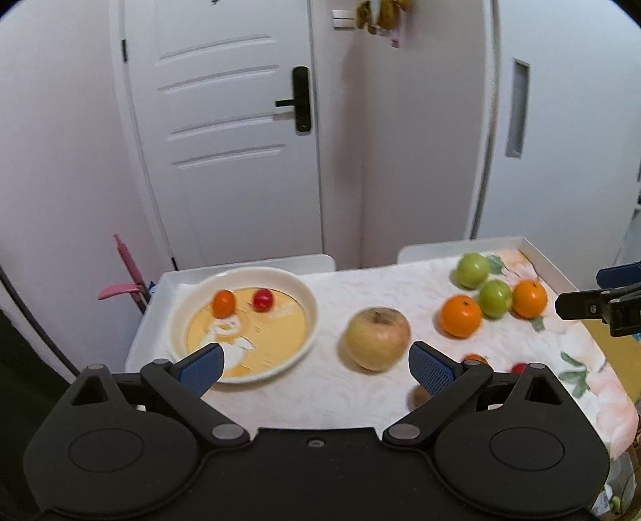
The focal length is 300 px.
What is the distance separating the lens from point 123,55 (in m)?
0.766

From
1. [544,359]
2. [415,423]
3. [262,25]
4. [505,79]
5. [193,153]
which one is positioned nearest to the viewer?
[415,423]

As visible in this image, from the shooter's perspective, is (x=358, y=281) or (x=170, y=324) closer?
(x=170, y=324)

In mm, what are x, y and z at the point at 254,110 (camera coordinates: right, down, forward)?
(-246, -663, 1043)

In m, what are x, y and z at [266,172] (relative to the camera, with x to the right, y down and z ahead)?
(-0.214, -0.445, 1.209)

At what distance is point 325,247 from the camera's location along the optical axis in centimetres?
148.1

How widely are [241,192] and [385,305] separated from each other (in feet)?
3.361

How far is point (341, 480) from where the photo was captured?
0.153 ft

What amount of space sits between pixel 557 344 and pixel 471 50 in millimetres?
506

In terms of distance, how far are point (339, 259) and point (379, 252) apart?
0.369 meters

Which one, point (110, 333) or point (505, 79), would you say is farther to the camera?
point (110, 333)

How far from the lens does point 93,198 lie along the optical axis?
2.634ft

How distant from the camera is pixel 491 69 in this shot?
352mm

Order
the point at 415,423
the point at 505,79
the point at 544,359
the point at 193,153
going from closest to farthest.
1. the point at 415,423
2. the point at 544,359
3. the point at 505,79
4. the point at 193,153

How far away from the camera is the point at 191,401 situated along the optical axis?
71 millimetres

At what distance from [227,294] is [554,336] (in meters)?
0.474

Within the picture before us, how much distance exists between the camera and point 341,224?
4.626 feet

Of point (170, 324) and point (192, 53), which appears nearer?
point (170, 324)

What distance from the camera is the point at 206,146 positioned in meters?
1.102

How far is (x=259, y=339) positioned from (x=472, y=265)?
0.323 m

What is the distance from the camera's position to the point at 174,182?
1.164 metres

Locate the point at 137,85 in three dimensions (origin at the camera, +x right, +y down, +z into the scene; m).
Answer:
(-0.739, -0.790, 0.873)

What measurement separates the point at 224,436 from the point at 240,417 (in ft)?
0.848
